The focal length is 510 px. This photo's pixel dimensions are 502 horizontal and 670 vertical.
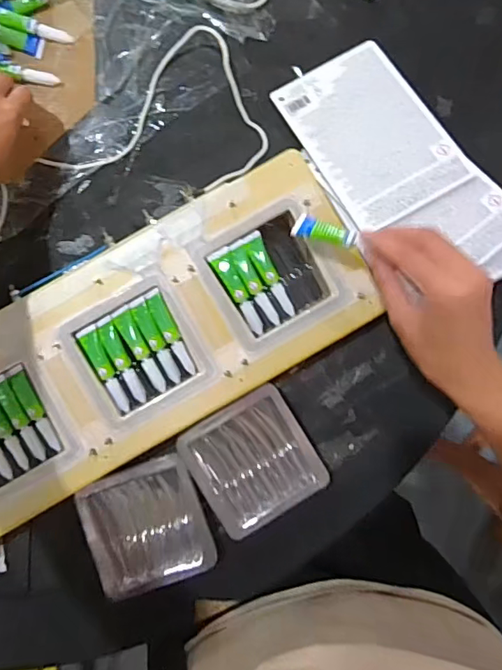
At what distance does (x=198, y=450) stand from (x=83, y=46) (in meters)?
0.40

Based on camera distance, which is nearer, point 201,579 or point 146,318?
point 146,318

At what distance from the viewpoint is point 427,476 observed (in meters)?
1.38

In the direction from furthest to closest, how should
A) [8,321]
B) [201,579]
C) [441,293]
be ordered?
[201,579]
[8,321]
[441,293]

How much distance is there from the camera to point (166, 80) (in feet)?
1.54

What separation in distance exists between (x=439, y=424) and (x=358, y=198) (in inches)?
8.89

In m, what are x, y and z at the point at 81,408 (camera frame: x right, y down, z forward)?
(-0.148, 0.064, 0.448)

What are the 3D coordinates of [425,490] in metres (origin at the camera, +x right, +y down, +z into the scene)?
(0.442, 0.393, 1.390)

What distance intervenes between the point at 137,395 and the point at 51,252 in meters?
0.16

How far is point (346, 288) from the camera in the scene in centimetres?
46.1

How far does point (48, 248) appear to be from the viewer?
1.558ft

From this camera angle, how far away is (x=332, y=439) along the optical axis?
0.51 meters

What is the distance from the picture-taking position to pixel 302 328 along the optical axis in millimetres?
465

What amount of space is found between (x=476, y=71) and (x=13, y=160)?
18.00 inches

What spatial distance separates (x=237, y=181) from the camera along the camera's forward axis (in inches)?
17.65

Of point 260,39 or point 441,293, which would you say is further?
point 260,39

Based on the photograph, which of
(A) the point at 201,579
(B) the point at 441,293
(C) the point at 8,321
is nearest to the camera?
(B) the point at 441,293

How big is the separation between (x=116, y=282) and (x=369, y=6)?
0.36 meters

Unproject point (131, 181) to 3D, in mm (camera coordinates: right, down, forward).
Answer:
(-116, -148, 477)

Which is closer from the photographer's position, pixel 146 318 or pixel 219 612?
pixel 146 318

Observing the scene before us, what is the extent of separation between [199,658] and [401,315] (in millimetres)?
347

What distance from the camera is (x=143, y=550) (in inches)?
19.03

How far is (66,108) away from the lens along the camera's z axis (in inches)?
18.11
